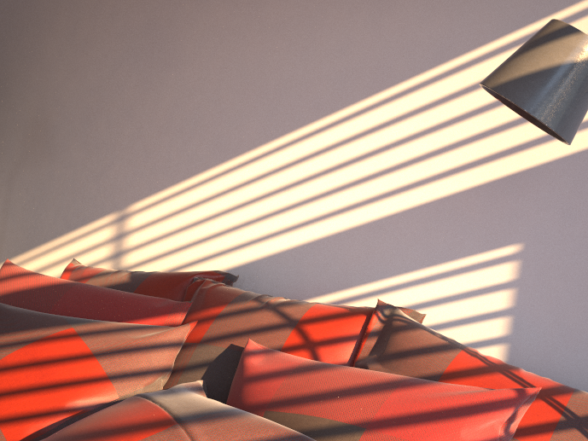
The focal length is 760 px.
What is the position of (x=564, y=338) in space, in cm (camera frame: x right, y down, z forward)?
(65, 28, 182)

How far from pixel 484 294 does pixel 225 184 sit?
39.1 inches

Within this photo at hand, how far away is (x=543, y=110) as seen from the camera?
129 cm

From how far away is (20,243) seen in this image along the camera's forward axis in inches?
131

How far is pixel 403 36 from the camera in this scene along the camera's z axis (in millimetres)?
2180

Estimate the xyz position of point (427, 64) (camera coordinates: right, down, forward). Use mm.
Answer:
(367, -428, 2123)

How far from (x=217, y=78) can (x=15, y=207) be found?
130 centimetres

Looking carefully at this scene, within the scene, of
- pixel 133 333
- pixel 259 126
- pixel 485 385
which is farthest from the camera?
pixel 259 126

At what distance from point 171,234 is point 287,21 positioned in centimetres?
84

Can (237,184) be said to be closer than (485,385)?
No

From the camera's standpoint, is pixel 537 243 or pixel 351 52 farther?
pixel 351 52

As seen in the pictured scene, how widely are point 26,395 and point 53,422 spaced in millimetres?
109

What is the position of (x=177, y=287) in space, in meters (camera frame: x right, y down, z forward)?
(-0.37, 0.21, 2.35)

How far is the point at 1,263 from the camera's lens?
341cm

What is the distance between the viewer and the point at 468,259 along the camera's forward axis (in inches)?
78.6

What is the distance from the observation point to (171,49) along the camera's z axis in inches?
110

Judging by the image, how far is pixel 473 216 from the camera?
78.7 inches

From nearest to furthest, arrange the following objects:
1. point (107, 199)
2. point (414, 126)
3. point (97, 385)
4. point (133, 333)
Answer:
point (97, 385), point (133, 333), point (414, 126), point (107, 199)

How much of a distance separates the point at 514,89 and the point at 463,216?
0.74 meters

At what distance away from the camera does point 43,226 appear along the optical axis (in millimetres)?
3217

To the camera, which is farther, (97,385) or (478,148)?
(478,148)

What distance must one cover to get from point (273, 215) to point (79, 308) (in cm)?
67

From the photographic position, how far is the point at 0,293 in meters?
2.31
